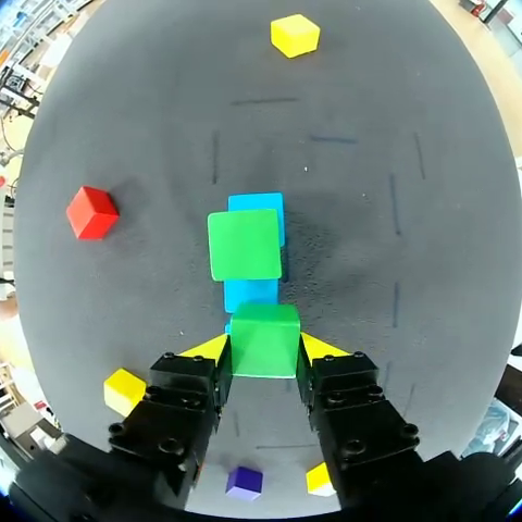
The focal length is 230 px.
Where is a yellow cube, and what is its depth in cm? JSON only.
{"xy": [124, 388], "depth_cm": 13.9}
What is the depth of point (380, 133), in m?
0.148
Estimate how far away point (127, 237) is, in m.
0.157
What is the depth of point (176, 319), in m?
0.158
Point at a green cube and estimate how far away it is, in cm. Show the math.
Location: (245, 236)
Edges: (242, 211), (246, 279)
Size in the image = sqrt((246 - 242)^2 + (279 - 211)^2) = 68 px
Real size: about 2.8 cm
Depth = focal length * real size / size in the image = 230 * 2.8 / 68 = 9.5 cm
